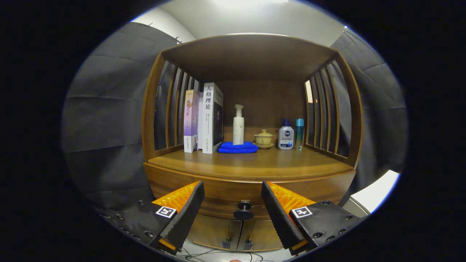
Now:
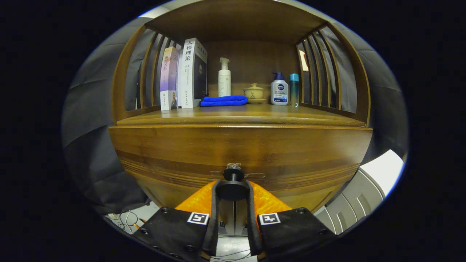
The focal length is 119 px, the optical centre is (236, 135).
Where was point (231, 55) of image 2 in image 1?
[245, 98]
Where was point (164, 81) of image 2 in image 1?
[187, 127]
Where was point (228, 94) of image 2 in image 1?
[242, 141]
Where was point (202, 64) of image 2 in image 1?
[219, 109]
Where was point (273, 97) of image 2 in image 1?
[280, 143]
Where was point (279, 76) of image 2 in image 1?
[286, 123]
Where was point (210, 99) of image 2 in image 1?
[226, 146]
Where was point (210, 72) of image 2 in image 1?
[225, 115]
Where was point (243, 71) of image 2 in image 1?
[255, 114]
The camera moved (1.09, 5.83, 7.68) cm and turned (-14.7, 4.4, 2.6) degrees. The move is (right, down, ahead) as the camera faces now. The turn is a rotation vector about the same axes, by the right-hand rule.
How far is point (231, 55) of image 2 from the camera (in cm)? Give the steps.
In image 1: (245, 98)
Lens distortion: too large to triangulate
Depth by eye: about 39.2 cm
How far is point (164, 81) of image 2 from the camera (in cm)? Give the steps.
In image 1: (187, 127)
Lens distortion: too large to triangulate
Depth by eye: about 25.5 cm
